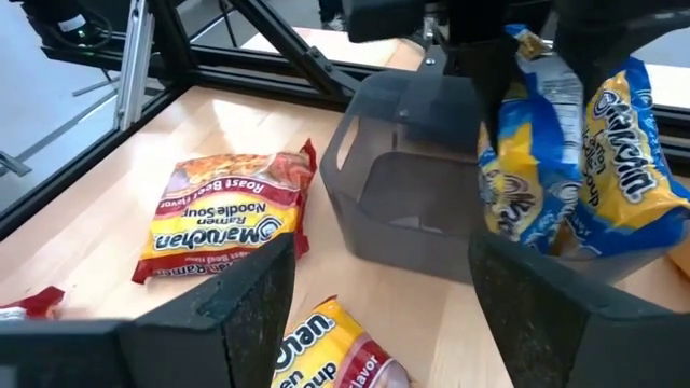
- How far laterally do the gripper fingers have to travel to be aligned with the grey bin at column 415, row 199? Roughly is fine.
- right: 2 inches
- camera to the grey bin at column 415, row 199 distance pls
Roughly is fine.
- 12 inches
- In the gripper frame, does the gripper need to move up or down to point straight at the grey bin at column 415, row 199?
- down
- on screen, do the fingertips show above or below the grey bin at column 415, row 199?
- below
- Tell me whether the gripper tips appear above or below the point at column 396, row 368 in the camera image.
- above
